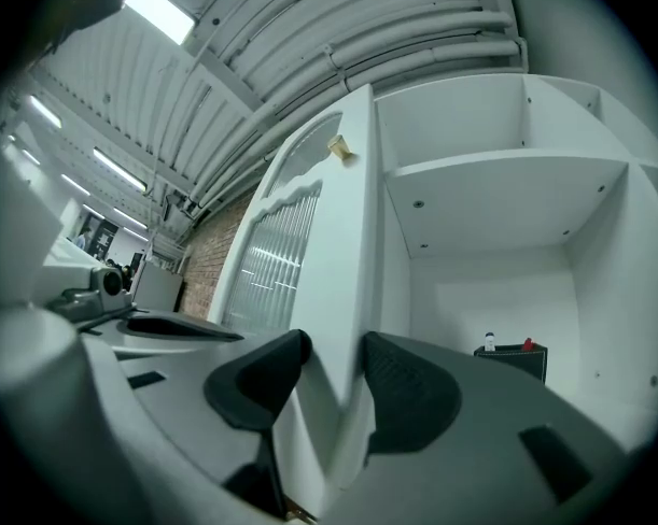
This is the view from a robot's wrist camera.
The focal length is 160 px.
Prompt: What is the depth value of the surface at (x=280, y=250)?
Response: 180 mm

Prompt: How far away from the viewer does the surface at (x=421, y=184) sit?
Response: 167 mm

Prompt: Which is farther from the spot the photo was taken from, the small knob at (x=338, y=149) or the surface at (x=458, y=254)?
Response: the surface at (x=458, y=254)

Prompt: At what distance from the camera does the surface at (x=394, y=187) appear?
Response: 180 mm

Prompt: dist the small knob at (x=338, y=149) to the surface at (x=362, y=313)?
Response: 149 mm

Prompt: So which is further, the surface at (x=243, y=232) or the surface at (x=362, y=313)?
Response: the surface at (x=243, y=232)

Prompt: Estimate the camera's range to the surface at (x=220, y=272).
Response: 1097 mm

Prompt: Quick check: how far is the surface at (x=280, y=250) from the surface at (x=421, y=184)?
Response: 185 mm

